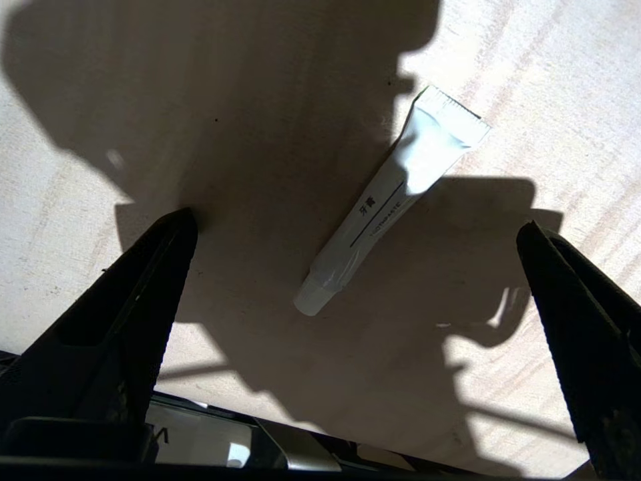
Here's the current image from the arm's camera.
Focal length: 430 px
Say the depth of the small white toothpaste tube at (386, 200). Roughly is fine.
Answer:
about 115 mm
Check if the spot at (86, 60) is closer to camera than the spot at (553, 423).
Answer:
yes
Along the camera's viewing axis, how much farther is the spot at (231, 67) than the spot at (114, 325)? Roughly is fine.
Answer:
about 23 mm
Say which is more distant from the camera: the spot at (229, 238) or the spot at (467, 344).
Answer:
the spot at (467, 344)
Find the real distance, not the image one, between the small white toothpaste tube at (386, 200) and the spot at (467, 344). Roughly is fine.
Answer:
about 66 mm
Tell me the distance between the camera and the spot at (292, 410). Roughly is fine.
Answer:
about 169 mm
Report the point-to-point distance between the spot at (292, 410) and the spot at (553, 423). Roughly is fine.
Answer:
about 106 mm
